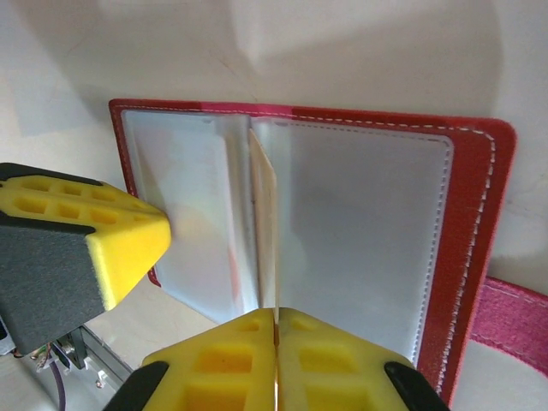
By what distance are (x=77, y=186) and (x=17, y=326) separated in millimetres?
58

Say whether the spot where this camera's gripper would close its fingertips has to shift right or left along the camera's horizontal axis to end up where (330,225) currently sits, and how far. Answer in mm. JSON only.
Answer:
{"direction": "right", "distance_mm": 18}

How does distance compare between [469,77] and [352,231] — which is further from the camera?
[352,231]

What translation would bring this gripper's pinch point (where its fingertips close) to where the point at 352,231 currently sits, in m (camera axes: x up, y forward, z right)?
(0.025, 0.014, 0.024)

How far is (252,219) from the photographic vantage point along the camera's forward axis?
12.3 centimetres

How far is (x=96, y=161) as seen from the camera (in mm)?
197

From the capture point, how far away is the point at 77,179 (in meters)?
0.150

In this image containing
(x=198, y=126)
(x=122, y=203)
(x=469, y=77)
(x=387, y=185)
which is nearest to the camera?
(x=469, y=77)

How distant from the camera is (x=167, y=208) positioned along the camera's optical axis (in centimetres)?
14.7

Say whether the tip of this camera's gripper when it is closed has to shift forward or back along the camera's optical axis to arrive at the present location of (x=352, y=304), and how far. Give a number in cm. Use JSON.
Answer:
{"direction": "forward", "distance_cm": 2.4}

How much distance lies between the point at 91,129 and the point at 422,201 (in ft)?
0.581

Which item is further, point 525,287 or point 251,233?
point 251,233

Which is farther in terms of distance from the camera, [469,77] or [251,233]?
[251,233]

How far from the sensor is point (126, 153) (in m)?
0.159

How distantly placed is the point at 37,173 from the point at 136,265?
2.28 inches

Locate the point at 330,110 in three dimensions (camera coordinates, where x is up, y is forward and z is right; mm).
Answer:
(28, 98, 17)

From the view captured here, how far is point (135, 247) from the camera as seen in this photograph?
13.4 centimetres

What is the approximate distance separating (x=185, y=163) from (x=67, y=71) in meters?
0.112

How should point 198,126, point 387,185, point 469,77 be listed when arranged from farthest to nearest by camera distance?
point 198,126
point 387,185
point 469,77

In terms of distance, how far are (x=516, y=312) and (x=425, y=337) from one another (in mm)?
26

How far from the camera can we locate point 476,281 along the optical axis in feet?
0.276

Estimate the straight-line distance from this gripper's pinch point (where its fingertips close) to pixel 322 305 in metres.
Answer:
0.038

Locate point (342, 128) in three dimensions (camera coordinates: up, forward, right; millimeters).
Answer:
(23, 98, 21)

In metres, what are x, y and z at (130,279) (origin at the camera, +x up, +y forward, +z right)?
(-0.030, 0.135, -0.057)

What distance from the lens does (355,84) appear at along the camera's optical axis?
3.61 inches

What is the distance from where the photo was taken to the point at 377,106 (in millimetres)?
91

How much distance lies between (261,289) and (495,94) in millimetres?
97
